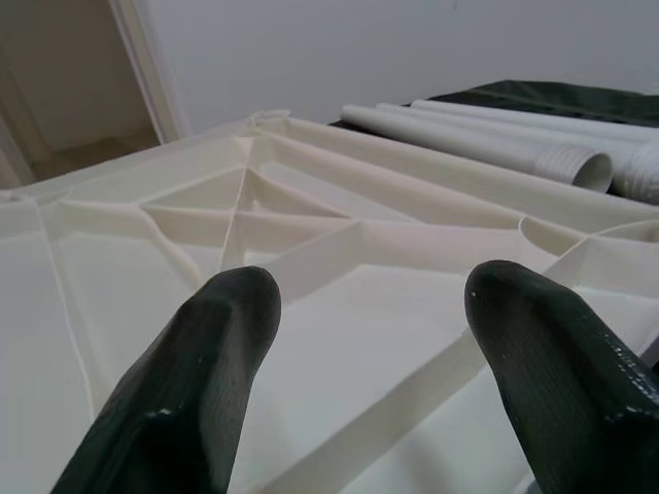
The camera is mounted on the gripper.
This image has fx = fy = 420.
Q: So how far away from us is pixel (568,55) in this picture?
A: 84.8 centimeters
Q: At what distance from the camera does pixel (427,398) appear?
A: 15.6 centimeters
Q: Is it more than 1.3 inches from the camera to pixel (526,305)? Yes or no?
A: yes
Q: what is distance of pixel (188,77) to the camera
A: 60.6 centimeters
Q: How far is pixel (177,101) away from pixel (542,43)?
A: 70.9 centimeters
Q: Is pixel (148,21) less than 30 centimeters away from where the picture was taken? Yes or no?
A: no
